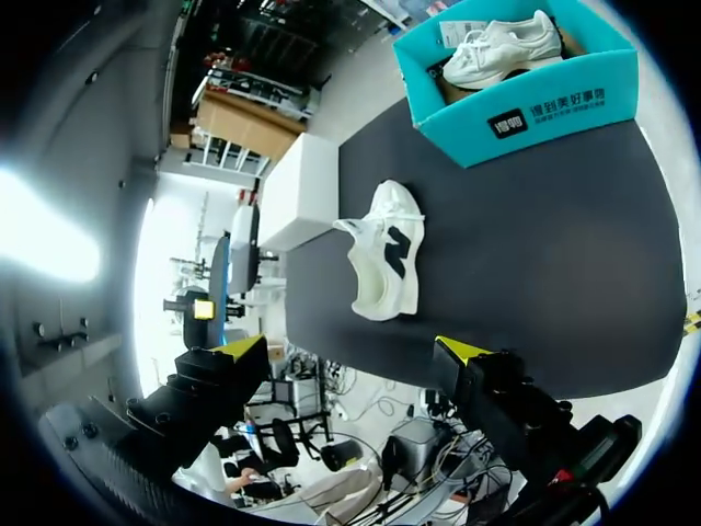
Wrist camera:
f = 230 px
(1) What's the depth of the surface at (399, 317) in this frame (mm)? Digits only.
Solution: 472
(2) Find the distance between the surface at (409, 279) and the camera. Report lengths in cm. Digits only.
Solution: 43.5
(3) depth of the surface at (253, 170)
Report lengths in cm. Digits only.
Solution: 484.4
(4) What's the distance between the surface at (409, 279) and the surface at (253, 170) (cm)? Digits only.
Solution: 546.2
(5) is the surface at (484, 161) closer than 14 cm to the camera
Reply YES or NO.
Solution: NO
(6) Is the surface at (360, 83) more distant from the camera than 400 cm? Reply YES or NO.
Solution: NO
